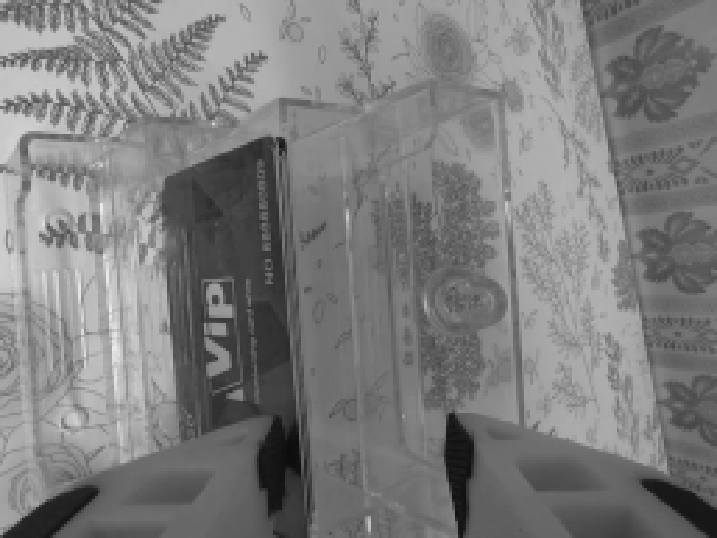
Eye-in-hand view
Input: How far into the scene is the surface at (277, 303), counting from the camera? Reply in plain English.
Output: Maybe 0.098 metres.
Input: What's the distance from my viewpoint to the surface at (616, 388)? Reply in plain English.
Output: Maybe 0.326 metres.
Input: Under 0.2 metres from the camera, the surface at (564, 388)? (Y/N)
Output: N
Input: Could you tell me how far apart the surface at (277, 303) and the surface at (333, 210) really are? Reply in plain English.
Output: About 0.099 metres.
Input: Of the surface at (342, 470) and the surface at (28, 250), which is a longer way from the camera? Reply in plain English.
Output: That would be the surface at (342, 470).
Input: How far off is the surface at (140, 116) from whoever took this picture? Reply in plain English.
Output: It's 0.149 metres away.
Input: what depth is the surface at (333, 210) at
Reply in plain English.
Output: Close to 0.191 metres.
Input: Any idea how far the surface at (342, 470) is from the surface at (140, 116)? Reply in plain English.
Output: ~0.160 metres
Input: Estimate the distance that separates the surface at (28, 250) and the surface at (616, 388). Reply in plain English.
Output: Roughly 0.364 metres.
